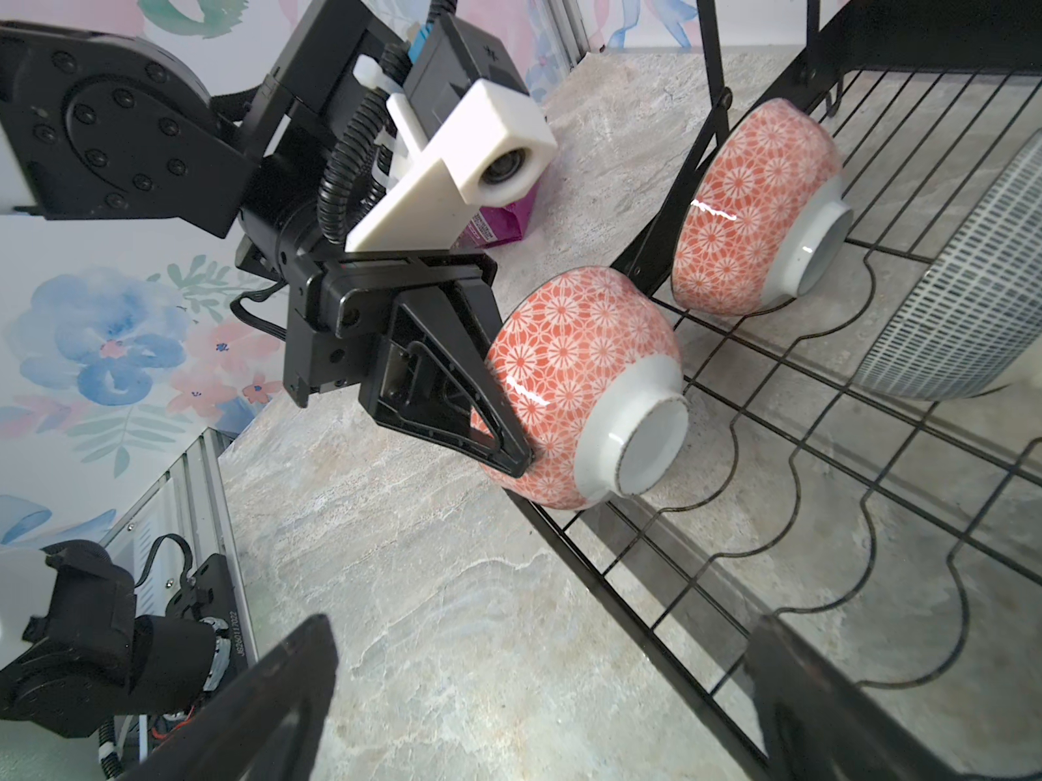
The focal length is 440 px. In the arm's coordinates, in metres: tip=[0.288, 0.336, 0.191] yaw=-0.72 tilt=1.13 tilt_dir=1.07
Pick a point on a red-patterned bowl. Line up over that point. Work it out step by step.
Red-patterned bowl: pixel (753, 202)
Where the gripper would land: (691, 690)
Offset right in the image ≈ 0.085 m
Offset up in the image ≈ 0.186 m
Image right, in the arm's axes = (cos(yaw), sin(yaw)) = (cos(-0.72), sin(-0.72)) = (0.752, -0.659)
Image up, in the arm's axes = (-sin(yaw), cos(yaw)) = (0.659, 0.752)
Move = offset right * image right + offset up * image up = 0.085 * (0.752, -0.659) + 0.186 * (0.659, 0.752) = (0.186, 0.084) m
Goal = tip + move = (0.288, 0.336) + (0.186, 0.084) = (0.474, 0.420) m
Distance to move = sqrt(0.186^2 + 0.084^2) = 0.204 m
Lined up before moving (within 0.02 m)? 0.204 >= 0.02, so no
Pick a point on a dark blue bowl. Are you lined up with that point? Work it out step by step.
Dark blue bowl: pixel (1004, 284)
Where the gripper would land: (691, 690)
Offset right in the image ≈ 0.151 m
Offset up in the image ≈ 0.110 m
Image right, in the arm's axes = (cos(yaw), sin(yaw)) = (cos(-0.72), sin(-0.72)) = (0.752, -0.659)
Image up, in the arm's axes = (-sin(yaw), cos(yaw)) = (0.659, 0.752)
Move = offset right * image right + offset up * image up = 0.151 * (0.752, -0.659) + 0.110 * (0.659, 0.752) = (0.186, -0.017) m
Goal = tip + move = (0.288, 0.336) + (0.186, -0.017) = (0.474, 0.319) m
Distance to move = sqrt(0.186^2 + (-0.017)^2) = 0.187 m
Lined up (within 0.02 m)? 0.187 >= 0.02, so no
